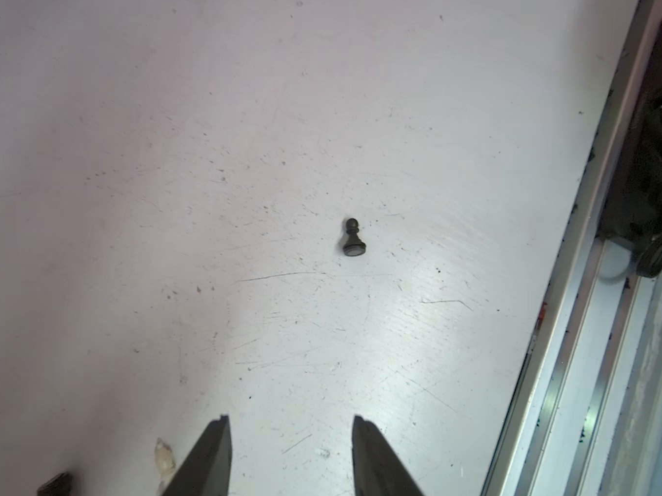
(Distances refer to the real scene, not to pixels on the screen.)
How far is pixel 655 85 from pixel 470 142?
0.15m

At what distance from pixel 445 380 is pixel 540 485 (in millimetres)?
85

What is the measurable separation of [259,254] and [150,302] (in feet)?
0.26

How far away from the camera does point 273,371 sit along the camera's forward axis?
21.0 cm

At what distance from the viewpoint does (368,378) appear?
0.723 ft

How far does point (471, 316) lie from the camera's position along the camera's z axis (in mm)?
241

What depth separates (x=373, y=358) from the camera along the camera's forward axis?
0.732ft

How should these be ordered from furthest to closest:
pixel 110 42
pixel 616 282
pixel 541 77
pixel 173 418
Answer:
1. pixel 541 77
2. pixel 616 282
3. pixel 110 42
4. pixel 173 418

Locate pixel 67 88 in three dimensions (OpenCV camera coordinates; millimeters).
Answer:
(-193, -109, 217)

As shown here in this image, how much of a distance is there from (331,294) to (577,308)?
17.4cm

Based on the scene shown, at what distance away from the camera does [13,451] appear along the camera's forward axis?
6.85 inches

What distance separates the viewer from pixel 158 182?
0.713ft

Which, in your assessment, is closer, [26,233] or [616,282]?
[26,233]

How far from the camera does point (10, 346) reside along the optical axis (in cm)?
18.3

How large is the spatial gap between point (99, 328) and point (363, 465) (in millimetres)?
195

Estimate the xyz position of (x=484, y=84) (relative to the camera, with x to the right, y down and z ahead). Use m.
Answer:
(0.116, -0.119, 0.274)

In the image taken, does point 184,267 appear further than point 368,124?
No

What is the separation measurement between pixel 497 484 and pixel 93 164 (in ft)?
1.11

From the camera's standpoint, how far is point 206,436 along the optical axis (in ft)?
0.26

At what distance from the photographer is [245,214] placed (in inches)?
8.83

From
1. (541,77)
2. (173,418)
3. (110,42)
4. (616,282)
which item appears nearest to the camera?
(173,418)

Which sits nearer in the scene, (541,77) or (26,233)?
(26,233)

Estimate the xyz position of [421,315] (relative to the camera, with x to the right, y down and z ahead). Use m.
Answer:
(0.060, 0.044, 0.234)
